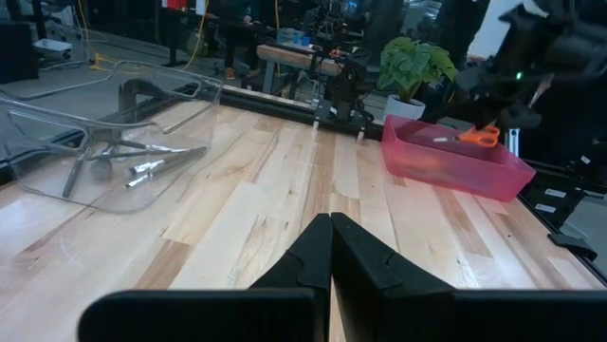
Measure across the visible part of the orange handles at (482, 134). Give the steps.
True size ≈ 6.2 cm
Opposite edges: (466, 131), (497, 137)
Apparent size = √((497 − 466)² + (137 − 131)²) = 32 px
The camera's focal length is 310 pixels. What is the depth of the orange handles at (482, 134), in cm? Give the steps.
Depth = focal length × true size / apparent size = 310 × 6.2 / 32 = 60.1 cm
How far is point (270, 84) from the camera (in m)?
2.17
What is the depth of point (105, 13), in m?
4.24
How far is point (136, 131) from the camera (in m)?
0.34
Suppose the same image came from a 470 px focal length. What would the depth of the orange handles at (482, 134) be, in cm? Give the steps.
Depth = focal length × true size / apparent size = 470 × 6.2 / 32 = 91.1 cm
